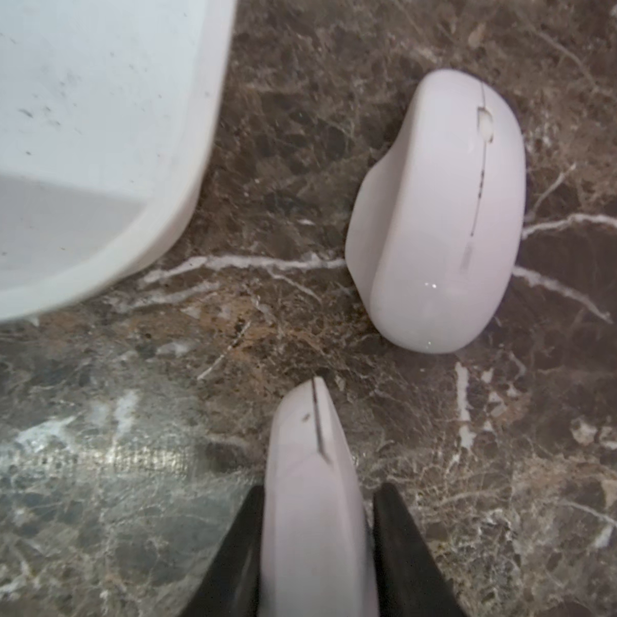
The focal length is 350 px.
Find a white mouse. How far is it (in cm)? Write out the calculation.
Position in the image: (434, 232)
Opposite edges: (403, 347), (476, 78)
Size in pixels = sqrt((476 - 403)^2 + (347 - 78)^2) = 279 px
Actual size: about 10.8 cm
Depth = focal length * actual size / size in pixels = 350 * 10.8 / 279 = 13.5 cm
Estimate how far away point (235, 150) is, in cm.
14.2
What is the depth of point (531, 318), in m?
0.172
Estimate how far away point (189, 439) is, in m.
0.142
